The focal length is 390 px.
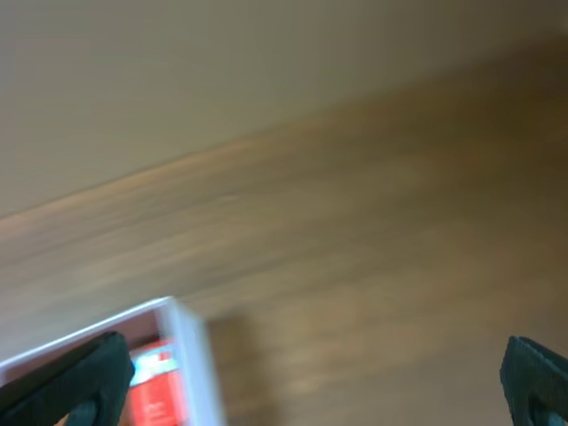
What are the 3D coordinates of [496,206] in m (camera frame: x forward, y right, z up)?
(0.465, 0.269, 0.008)

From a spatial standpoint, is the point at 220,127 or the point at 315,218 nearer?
the point at 315,218

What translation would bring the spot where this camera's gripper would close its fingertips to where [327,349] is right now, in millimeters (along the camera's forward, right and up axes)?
(327, 41, -117)

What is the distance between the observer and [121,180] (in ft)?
2.036

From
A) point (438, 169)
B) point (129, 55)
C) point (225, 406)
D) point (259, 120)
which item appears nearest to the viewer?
point (225, 406)

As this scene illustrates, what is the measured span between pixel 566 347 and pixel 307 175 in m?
0.368

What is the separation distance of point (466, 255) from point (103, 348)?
43.9 centimetres

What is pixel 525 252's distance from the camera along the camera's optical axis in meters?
0.427

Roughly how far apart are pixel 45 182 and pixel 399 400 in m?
0.577

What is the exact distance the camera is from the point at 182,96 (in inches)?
20.91

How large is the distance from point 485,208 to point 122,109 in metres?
0.494

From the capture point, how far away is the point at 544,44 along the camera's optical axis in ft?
1.934

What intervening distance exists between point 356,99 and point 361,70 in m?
0.053

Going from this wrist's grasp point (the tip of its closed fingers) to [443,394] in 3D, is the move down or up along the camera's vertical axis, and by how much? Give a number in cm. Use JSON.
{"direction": "down", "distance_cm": 14.9}

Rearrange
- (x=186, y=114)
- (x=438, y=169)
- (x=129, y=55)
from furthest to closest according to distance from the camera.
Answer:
(x=186, y=114) > (x=438, y=169) > (x=129, y=55)

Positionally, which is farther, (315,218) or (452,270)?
(315,218)

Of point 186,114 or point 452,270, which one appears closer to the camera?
point 452,270

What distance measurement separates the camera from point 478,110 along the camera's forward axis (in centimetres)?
54.8

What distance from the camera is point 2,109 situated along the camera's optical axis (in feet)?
1.629

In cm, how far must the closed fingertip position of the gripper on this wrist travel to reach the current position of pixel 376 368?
34.5

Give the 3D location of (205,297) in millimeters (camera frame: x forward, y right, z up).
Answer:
(486, -96, -105)

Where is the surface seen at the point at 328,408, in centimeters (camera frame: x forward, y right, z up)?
(39.1, 4.6, -20.1)

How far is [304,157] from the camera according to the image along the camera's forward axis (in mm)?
569

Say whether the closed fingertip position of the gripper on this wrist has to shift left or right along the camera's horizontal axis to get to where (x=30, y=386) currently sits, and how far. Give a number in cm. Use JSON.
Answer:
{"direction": "left", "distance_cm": 5.1}

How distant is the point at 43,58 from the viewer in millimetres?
456

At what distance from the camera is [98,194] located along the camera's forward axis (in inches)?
24.21

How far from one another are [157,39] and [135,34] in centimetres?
2.4
